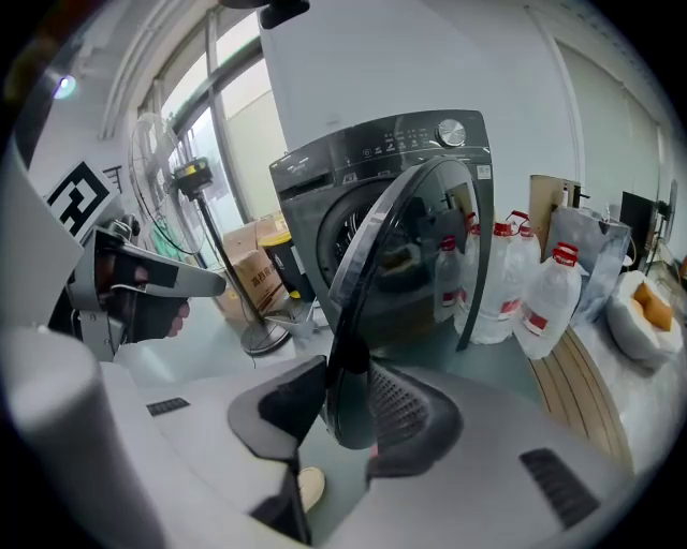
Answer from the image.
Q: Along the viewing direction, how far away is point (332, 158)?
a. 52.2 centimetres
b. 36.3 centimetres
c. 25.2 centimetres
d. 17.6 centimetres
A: b
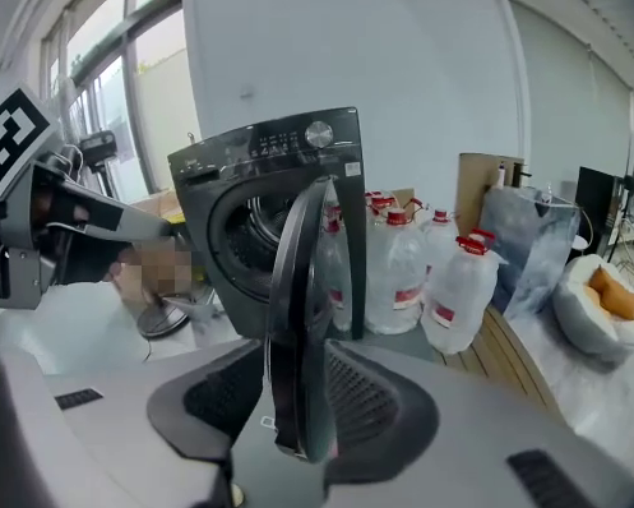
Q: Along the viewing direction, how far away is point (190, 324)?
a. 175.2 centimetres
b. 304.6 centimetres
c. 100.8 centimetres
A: c
